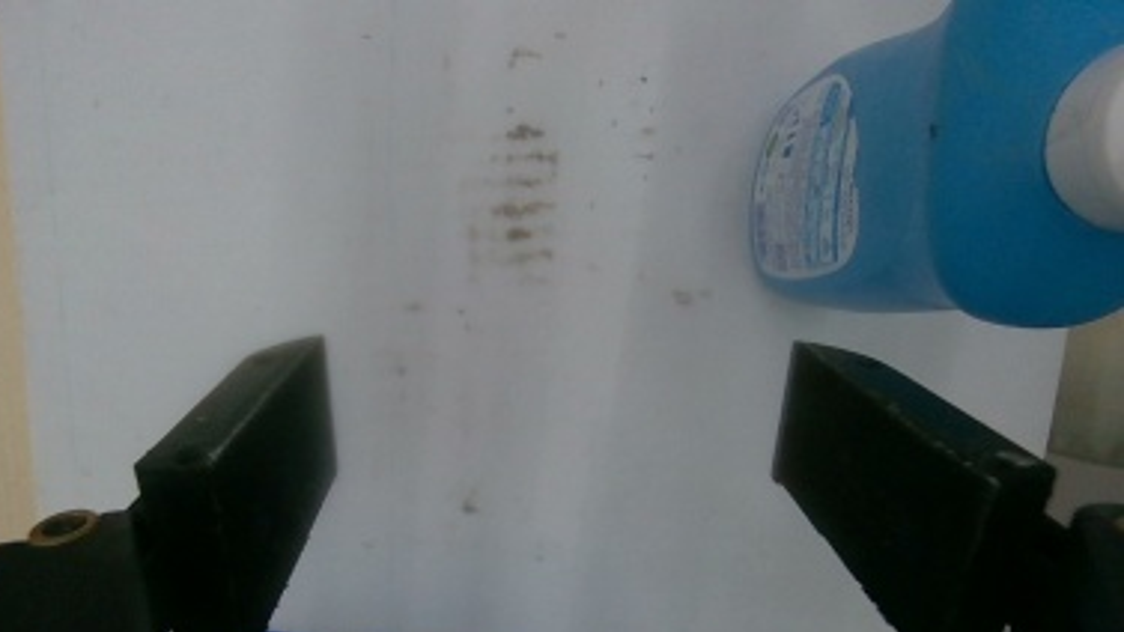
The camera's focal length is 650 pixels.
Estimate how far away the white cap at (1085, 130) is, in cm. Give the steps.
Physical size ≈ 2.4 cm
Edge pixels: (1085, 70), (1085, 216)
Size in pixels = 216 - 70 = 146 px
Distance from the camera = focal length · physical size / size in pixels = 650 · 2.4 / 146 = 10.7 cm
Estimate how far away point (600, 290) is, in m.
0.30
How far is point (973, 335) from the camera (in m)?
0.28
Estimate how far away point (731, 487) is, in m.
0.30
